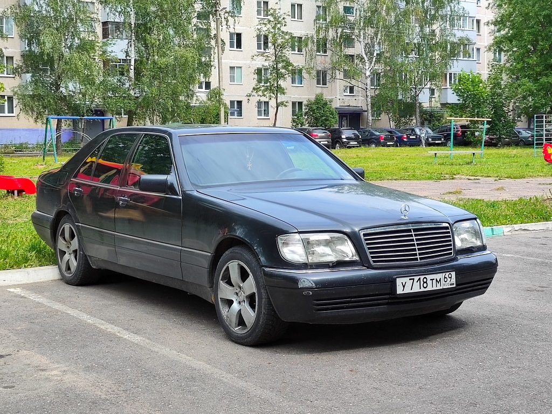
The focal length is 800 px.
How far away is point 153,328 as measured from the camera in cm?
599

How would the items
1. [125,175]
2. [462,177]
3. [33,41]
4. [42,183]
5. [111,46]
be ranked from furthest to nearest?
[111,46]
[33,41]
[462,177]
[42,183]
[125,175]

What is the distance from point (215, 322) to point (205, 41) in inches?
1888

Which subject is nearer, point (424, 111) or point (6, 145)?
point (6, 145)

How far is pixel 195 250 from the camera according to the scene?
583cm

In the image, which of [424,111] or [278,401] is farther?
[424,111]

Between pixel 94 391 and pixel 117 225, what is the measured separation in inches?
99.9

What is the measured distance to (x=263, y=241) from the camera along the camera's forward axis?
17.0ft

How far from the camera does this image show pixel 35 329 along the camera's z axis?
598 centimetres

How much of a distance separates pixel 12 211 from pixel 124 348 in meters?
8.73

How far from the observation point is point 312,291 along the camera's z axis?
16.4ft

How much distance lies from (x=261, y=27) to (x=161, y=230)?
215ft

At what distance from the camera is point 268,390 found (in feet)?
14.6

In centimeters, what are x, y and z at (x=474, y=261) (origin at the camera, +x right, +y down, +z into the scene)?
(138, 38, 560)

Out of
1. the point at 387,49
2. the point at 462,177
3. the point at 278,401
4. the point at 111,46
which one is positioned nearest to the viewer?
the point at 278,401

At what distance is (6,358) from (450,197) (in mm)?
12138

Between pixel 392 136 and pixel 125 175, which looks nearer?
pixel 125 175

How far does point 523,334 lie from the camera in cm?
566

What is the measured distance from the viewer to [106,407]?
4168 mm

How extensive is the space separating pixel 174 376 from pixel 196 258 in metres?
1.26

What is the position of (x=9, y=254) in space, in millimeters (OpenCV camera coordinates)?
(-2796, 499, 8445)

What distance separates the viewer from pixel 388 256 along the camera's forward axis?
519cm

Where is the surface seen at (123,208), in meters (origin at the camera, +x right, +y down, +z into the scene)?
(-1.28, 0.01, 6.72)
